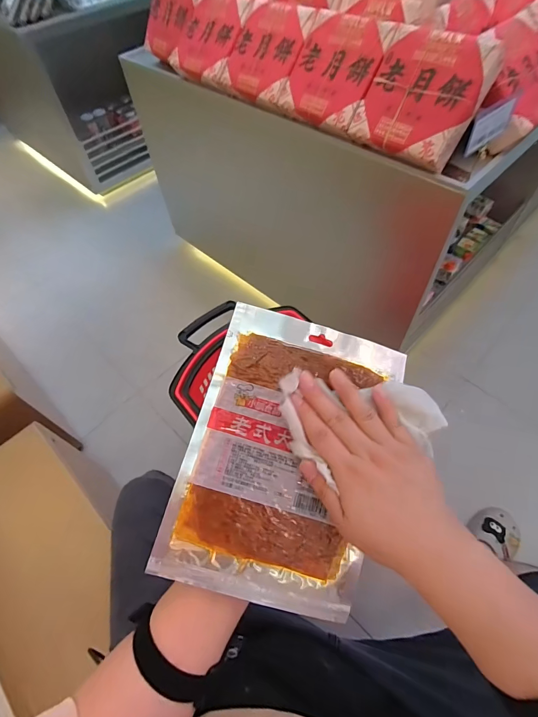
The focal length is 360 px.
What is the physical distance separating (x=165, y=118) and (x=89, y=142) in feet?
2.020

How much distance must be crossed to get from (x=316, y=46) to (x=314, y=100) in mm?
109

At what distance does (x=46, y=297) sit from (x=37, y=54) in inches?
35.81

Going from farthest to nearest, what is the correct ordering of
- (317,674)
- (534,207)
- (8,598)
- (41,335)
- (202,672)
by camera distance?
1. (534,207)
2. (41,335)
3. (8,598)
4. (317,674)
5. (202,672)

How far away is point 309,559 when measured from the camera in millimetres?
308

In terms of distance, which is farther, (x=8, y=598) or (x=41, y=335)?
(x=41, y=335)

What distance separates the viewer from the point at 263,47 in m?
0.784

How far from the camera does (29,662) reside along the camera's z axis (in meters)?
0.621

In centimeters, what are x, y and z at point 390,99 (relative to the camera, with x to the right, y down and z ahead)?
(22.0, -46.7, 64.6)

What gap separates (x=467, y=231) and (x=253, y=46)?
908 mm

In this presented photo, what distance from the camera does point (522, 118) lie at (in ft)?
2.104

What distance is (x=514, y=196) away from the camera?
1251mm

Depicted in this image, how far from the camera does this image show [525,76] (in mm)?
656

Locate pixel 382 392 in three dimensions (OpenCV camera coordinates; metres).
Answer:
(0.103, 0.031, 0.328)

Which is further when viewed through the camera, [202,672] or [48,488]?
[48,488]

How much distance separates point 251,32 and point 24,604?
1.256 meters

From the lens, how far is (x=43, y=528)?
0.710m

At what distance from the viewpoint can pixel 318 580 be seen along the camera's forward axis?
307mm

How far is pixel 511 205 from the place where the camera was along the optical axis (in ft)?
4.149

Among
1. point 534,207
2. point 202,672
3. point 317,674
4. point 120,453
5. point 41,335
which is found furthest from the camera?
point 534,207

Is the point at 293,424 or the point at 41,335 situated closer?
the point at 293,424

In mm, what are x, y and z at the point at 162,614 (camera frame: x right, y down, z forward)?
(-91, 220, 308)

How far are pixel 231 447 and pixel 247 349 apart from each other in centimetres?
9.3
